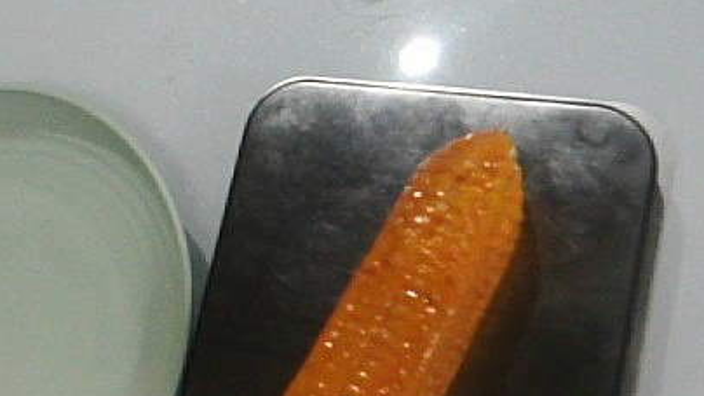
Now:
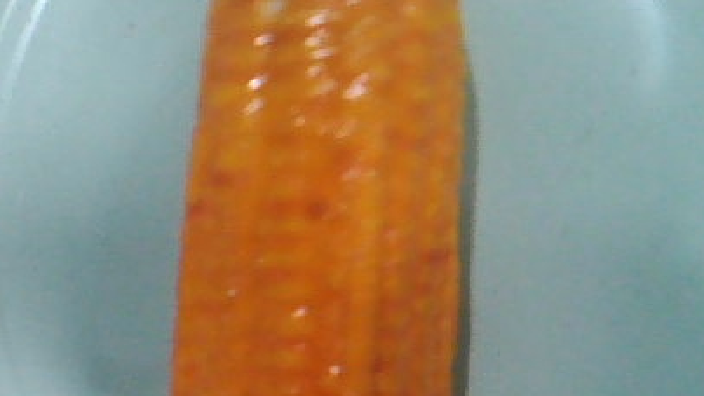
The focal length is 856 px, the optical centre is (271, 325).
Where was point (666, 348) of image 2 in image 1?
[91, 371]
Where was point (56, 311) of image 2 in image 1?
out of view
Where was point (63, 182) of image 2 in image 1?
out of view
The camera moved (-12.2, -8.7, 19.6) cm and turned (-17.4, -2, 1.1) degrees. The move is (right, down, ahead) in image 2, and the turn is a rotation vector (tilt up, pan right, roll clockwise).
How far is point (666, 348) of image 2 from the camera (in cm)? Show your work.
Same point in image 1: (91, 371)
Lens distortion: small
With the camera's turn undone = (91, 371) rotated by (17.4, 2, -1.1) degrees = (116, 110)
Disparity in x = 116 - 666 = -550 px
Pixels from centre = 116 - 271 = -155 px
Depth = (focal length · move right - pixels from centre · move ahead) / disparity = (856 · (-12.2) - (-155) · 19.6) / (-550) = (-10443.2 - (-3038)) / (-550) = -7405.2 / (-550) = 13.5 cm
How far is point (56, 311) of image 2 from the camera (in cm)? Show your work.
Same point in image 1: out of view, so can't triangulate
Depth by eye ≈ 16.9 cm
